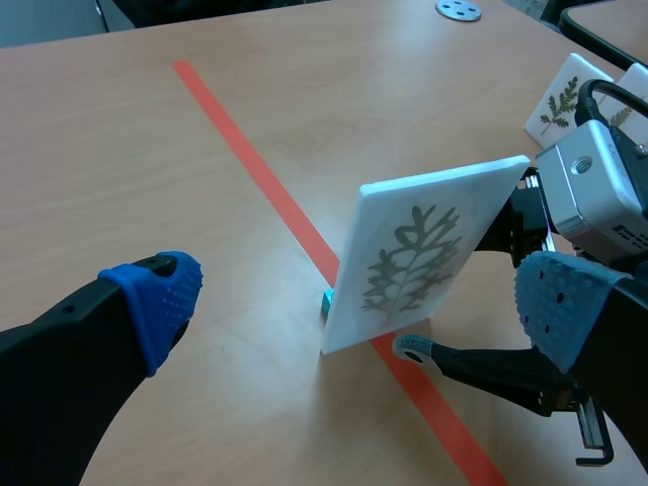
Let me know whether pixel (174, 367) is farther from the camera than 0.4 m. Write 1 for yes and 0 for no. 0
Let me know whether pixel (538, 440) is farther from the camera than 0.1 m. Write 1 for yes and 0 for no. 1
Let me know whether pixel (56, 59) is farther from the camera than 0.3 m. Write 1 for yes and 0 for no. 1
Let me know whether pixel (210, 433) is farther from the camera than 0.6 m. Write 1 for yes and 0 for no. 0
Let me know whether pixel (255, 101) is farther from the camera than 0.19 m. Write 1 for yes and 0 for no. 1
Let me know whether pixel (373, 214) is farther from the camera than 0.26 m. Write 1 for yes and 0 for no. 0
